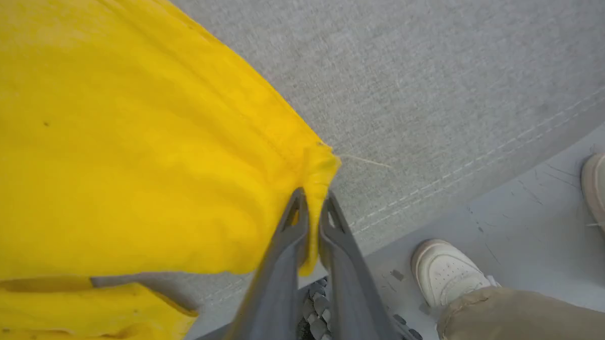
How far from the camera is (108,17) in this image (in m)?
0.106

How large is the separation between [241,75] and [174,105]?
1.38 inches

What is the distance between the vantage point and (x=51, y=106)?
0.110m

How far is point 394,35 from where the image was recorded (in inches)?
4.60

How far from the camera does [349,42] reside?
0.117 metres

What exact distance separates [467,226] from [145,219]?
1.538ft

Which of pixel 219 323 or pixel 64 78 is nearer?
pixel 64 78

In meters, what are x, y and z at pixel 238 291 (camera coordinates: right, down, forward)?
(-0.038, 0.073, 0.148)

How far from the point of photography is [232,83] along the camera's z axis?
11.8cm

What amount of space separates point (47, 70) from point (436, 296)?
0.469 metres

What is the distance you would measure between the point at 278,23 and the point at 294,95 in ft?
0.111

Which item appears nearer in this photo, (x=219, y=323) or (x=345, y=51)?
(x=345, y=51)

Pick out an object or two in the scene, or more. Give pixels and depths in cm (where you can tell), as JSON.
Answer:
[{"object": "floor", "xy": [535, 213], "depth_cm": 41.4}, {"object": "tan trouser leg", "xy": [524, 319]}]

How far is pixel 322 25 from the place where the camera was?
0.116 metres

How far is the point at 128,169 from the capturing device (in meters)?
0.120

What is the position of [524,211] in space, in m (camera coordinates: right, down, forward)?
(0.380, 0.071, 0.414)

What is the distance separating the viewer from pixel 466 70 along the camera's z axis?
0.123 meters
